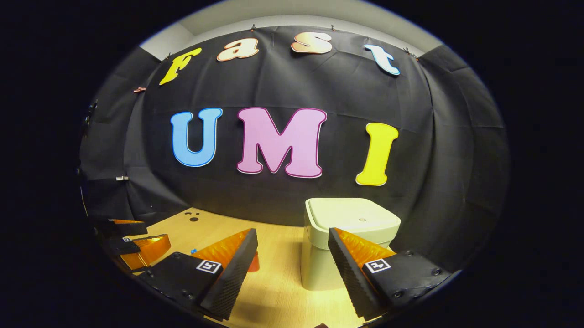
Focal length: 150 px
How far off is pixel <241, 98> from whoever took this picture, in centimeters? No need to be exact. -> 53 centimeters.
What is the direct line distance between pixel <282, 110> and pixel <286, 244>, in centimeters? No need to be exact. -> 65 centimeters.
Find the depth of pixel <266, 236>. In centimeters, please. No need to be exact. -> 63 centimeters.
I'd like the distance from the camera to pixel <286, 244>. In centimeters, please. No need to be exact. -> 57 centimeters.
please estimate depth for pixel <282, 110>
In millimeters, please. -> 541 millimeters.
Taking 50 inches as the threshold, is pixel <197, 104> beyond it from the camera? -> No.
